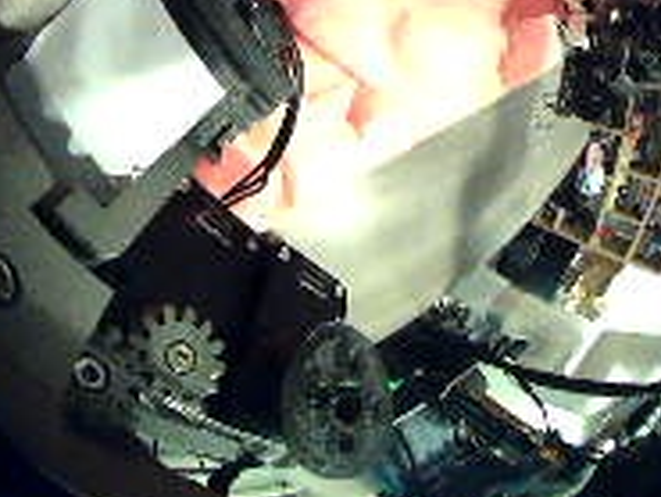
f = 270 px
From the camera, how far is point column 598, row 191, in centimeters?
128.1cm
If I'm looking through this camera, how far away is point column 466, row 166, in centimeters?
28.8cm
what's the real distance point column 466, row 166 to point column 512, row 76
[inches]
5.2in
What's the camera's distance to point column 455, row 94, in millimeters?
215mm
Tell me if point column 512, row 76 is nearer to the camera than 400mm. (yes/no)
yes
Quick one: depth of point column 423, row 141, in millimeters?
234mm
